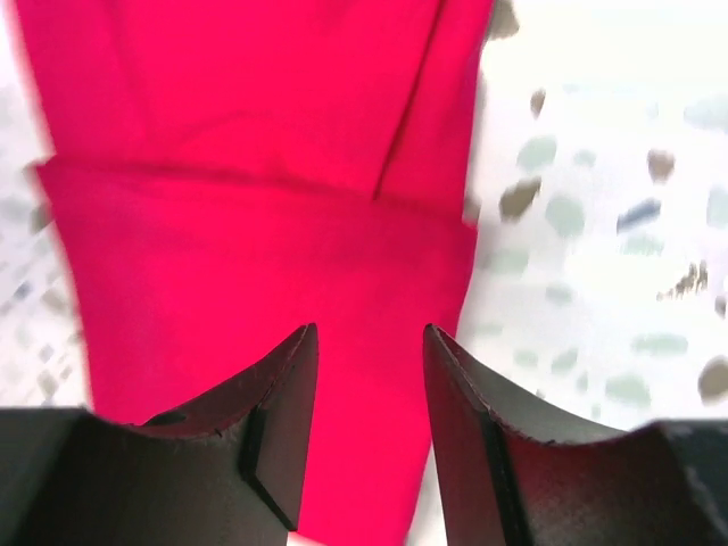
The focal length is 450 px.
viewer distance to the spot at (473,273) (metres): 0.20
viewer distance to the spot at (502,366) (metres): 0.22
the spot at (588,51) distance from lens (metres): 0.16
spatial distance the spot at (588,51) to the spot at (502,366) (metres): 0.14
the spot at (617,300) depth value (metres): 0.19
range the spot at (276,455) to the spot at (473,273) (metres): 0.14
